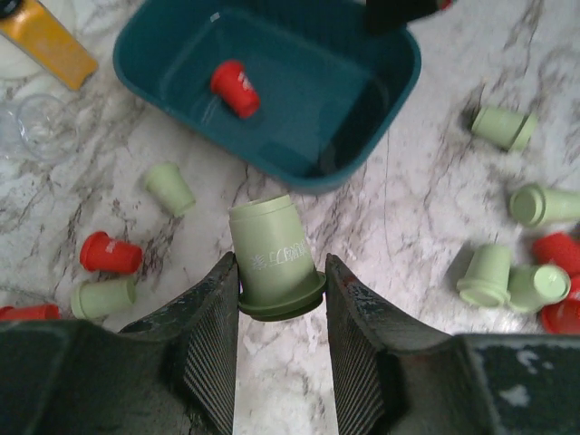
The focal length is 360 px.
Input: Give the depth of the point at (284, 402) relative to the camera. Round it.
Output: ~11 inches.
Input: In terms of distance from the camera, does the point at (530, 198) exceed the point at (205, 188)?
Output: No.
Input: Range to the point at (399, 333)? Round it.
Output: ~3 inches.
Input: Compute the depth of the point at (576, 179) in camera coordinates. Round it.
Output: ~12 inches.
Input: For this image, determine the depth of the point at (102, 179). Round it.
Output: ~14 inches.
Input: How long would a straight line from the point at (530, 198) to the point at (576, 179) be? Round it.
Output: ~3 inches.
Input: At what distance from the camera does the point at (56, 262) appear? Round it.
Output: ~13 inches.
